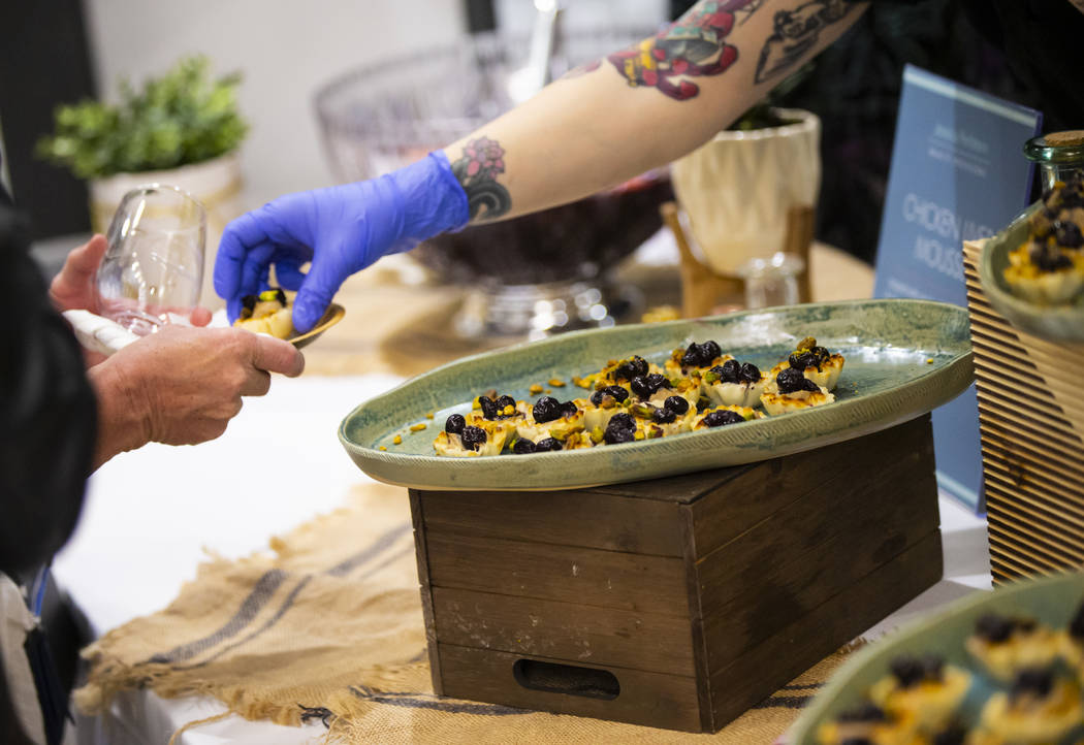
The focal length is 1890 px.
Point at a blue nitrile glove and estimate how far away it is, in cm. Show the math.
Pixel: (337, 235)
Edges: (215, 283), (459, 185)
Span in the image = √((459 - 215)² + (283 - 185)²) = 263 px
Real span ≈ 19.4 cm
Depth = focal length × real span / span in the image = 1890 × 19.4 / 263 = 139.4 cm
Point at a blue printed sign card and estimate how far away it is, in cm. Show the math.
Pixel: (942, 215)
Edges: (946, 490), (952, 82)
Span in the image = √((952 - 946)² + (490 - 82)²) = 408 px
Real span ≈ 29.8 cm
Depth = focal length × real span / span in the image = 1890 × 29.8 / 408 = 138.0 cm
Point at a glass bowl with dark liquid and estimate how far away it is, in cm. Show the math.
Pixel: (514, 249)
Edges: (381, 64), (622, 314)
Span in the image = √((622 - 381)² + (314 - 64)²) = 347 px
Real span ≈ 32.7 cm
Depth = focal length × real span / span in the image = 1890 × 32.7 / 347 = 178.1 cm
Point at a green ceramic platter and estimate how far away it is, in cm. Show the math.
Pixel: (864, 395)
Edges: (344, 443), (968, 352)
Span in the image = √((968 - 344)² + (443 - 352)²) = 631 px
Real span ≈ 40.9 cm
Depth = focal length × real span / span in the image = 1890 × 40.9 / 631 = 122.5 cm
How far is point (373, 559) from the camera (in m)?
1.419
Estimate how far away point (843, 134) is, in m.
2.147
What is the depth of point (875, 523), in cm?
120.3
